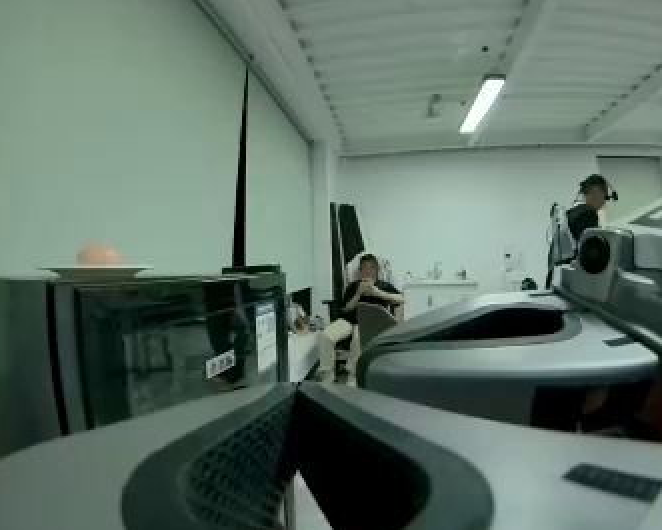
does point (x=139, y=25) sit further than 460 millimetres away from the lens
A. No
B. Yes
B
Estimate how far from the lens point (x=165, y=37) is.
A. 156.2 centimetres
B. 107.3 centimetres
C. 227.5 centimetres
B
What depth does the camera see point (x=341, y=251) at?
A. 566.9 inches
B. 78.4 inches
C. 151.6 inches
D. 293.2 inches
C
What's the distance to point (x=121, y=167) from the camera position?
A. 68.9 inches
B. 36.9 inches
B
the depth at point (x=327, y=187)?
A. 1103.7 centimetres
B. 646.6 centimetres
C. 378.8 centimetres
C
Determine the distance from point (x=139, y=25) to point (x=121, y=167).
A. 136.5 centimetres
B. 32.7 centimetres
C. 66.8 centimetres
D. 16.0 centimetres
C
